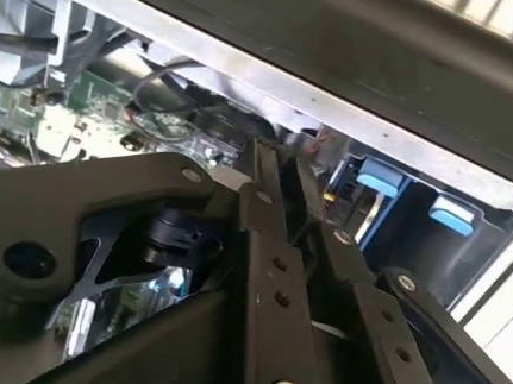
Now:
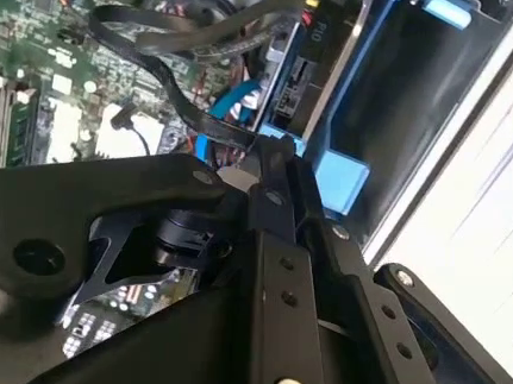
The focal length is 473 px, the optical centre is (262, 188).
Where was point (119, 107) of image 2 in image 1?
hidden
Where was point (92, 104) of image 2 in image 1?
hidden
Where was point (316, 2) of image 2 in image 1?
[332, 198]
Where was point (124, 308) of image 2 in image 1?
hidden
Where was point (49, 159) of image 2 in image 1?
hidden
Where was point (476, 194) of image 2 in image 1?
[509, 317]
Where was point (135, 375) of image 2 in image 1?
on the gripper
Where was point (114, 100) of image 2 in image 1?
hidden
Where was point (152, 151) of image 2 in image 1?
hidden
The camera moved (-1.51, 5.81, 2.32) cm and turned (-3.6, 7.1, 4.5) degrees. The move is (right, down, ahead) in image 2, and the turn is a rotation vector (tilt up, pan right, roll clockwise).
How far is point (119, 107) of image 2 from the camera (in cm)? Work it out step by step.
In image 1: hidden, so can't triangulate
Depth by eye ≈ 34.9 cm
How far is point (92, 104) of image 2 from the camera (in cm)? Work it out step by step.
In image 1: hidden, so can't triangulate
Depth by eye ≈ 35.4 cm
